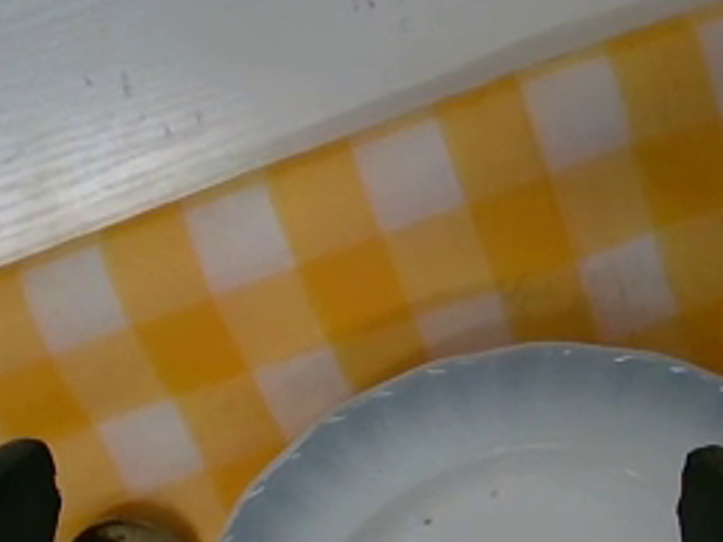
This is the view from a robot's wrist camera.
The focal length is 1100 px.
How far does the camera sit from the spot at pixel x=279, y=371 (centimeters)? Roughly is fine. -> 32 centimeters
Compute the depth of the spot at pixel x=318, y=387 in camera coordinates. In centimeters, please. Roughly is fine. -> 32 centimeters
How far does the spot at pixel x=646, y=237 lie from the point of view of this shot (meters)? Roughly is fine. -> 0.30 meters
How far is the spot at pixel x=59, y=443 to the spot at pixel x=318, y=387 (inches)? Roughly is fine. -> 3 inches
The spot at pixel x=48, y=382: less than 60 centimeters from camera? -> yes
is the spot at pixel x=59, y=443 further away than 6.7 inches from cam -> yes
